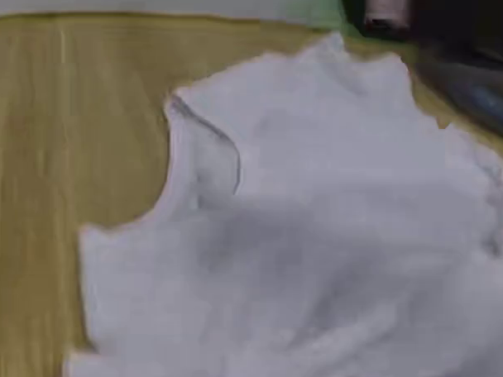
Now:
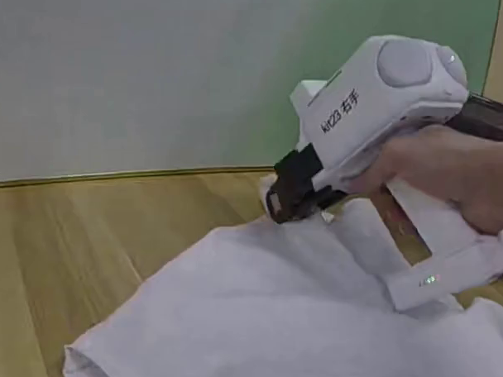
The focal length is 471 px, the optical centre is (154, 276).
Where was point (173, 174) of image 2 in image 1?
[249, 22]
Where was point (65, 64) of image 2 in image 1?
out of view
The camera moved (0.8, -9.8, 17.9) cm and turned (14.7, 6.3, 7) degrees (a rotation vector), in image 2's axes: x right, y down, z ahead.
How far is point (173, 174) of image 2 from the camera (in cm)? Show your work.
In image 1: (249, 22)
Lens distortion: too large to triangulate
Depth ≈ 55.6 cm
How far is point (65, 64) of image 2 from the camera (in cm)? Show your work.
In image 1: out of view, so can't triangulate
Depth ≈ 44.6 cm
